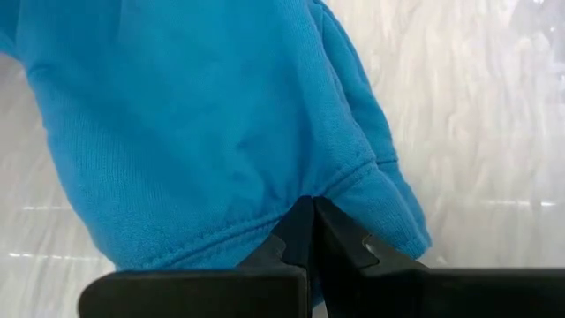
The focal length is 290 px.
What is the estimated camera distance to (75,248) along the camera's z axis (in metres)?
0.136

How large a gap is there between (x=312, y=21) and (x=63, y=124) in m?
0.123

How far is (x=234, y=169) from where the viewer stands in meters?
0.120

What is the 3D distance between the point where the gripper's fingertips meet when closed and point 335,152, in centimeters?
2.5

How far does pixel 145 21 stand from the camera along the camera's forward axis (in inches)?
5.65

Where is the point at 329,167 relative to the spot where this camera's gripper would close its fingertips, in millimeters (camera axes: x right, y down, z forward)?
(7, -17, 2)

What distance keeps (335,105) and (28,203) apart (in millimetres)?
160

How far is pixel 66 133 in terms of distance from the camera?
128 mm

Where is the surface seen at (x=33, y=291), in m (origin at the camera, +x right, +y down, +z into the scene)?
(-0.117, 0.061, 0.132)

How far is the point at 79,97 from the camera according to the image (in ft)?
0.444

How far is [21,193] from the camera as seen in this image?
0.482 feet

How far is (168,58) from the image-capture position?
13.9cm

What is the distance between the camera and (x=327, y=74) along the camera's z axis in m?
0.122

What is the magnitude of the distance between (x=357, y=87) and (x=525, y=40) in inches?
3.52

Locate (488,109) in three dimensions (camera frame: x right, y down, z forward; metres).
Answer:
(0.095, -0.024, 0.131)

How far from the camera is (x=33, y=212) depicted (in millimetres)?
143

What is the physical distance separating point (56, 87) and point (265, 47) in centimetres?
10.2

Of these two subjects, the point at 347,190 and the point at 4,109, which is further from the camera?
the point at 4,109

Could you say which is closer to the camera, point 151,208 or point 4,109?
point 151,208

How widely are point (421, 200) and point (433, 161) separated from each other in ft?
0.061

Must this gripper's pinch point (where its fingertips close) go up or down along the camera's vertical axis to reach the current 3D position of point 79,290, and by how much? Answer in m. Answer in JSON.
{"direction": "down", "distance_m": 0.040}

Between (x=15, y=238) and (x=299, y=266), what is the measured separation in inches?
6.32

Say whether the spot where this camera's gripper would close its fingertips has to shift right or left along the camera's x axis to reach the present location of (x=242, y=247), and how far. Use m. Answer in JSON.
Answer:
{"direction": "left", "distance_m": 0.027}

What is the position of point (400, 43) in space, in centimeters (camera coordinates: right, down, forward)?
(5.9, -6.1, 14.6)
